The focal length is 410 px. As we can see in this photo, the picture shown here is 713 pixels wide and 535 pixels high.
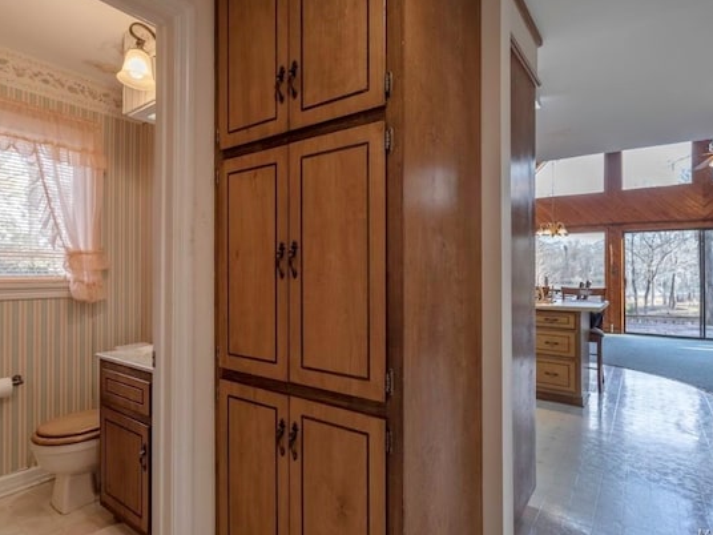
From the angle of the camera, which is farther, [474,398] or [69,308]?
[69,308]

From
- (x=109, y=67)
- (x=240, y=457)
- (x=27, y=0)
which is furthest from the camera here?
(x=109, y=67)

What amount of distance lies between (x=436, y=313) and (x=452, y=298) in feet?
0.39

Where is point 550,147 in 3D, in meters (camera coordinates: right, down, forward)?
(2.10, -1.30, 4.47)

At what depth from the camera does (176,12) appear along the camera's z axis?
1.41 meters

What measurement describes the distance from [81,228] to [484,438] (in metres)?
2.65

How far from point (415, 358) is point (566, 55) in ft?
7.91

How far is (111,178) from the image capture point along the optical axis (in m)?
2.80

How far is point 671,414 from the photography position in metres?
3.62

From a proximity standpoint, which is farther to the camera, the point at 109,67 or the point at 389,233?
the point at 109,67

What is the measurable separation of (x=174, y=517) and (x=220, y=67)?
159 cm

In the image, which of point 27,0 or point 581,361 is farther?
point 581,361

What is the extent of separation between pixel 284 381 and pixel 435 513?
58 centimetres

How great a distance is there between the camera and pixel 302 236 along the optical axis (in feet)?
4.04

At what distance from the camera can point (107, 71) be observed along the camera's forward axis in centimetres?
264

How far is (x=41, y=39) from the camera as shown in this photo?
2291mm

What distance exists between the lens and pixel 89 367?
2735 mm

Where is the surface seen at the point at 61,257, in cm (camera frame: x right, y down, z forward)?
(-187, -6, 262)

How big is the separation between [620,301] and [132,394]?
9449 millimetres

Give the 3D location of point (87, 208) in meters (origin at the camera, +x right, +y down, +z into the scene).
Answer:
(-1.73, -0.38, 2.66)

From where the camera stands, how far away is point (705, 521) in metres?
2.05

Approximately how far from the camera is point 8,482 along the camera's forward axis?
7.79ft

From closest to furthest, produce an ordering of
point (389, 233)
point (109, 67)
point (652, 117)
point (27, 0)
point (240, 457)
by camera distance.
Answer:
1. point (389, 233)
2. point (240, 457)
3. point (27, 0)
4. point (109, 67)
5. point (652, 117)
